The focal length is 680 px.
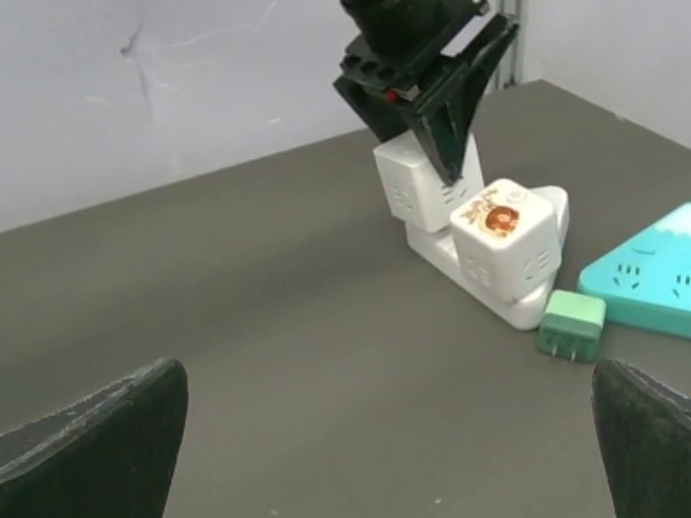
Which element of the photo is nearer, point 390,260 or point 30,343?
point 30,343

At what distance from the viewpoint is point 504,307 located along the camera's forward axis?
487 mm

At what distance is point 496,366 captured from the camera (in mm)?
462

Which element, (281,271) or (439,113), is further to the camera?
(281,271)

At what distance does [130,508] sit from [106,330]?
1.396 ft

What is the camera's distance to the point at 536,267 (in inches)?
18.17

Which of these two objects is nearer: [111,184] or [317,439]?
[317,439]

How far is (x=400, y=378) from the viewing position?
18.10 inches

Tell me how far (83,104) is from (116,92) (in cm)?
3.4

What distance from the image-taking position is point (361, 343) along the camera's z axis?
49.1 cm

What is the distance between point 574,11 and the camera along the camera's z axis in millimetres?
801

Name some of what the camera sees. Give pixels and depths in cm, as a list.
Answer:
- held cube [411,182]: 50.4 cm

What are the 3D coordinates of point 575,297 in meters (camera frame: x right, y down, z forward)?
(0.165, 0.027, 0.473)

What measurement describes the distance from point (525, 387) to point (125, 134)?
501 mm

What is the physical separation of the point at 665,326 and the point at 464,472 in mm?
193

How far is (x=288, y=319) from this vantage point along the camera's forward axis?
518 mm

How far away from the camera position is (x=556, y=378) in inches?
17.68

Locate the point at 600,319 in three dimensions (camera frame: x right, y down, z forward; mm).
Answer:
(176, 42, 455)
